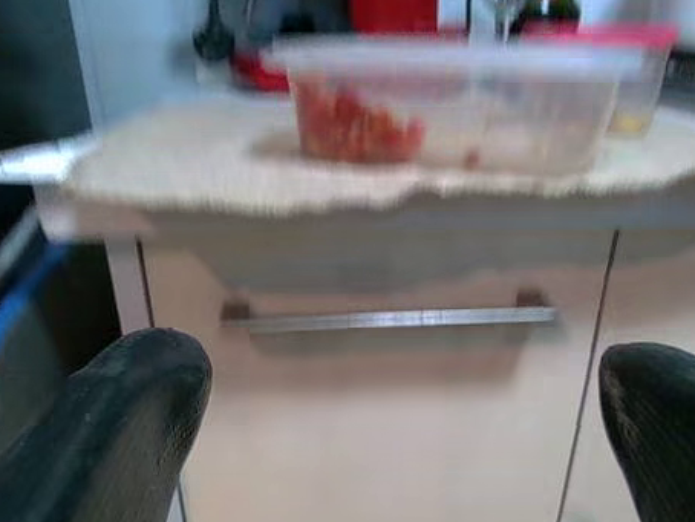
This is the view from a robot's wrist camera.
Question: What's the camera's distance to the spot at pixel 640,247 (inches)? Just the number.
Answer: 15.5

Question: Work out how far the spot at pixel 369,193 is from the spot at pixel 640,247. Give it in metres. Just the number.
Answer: 0.192

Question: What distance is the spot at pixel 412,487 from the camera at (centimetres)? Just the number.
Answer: 46.2

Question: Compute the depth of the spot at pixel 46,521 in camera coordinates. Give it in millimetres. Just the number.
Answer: 56

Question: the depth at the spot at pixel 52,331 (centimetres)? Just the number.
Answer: 41.5

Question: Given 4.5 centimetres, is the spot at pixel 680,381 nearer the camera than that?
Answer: no

